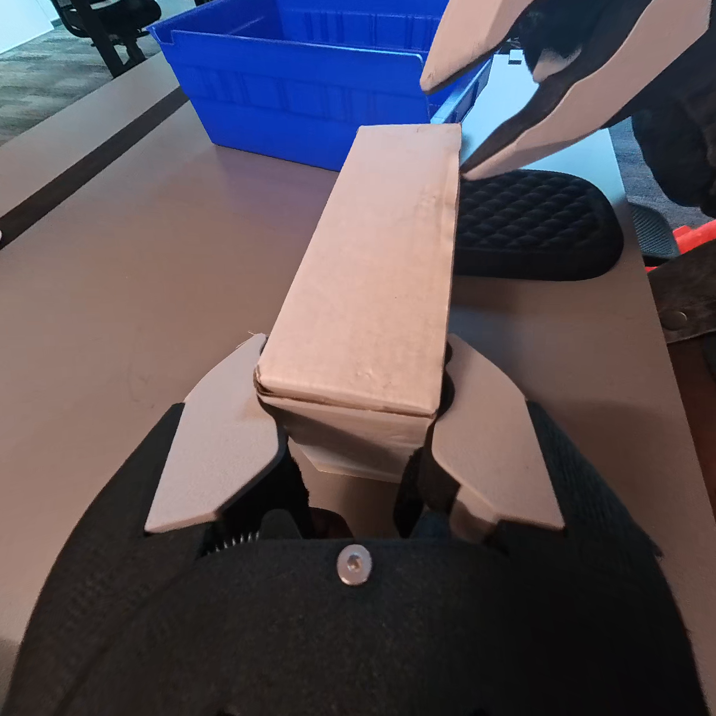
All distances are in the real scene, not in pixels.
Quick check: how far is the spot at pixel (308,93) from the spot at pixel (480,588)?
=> 35.8 cm
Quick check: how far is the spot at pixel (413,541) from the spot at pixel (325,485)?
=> 12.1 cm
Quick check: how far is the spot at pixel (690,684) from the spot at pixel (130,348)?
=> 28.2 cm
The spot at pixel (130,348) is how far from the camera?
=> 22.0 cm
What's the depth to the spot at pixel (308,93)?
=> 26.9 cm
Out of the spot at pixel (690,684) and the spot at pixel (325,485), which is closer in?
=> The spot at pixel (690,684)
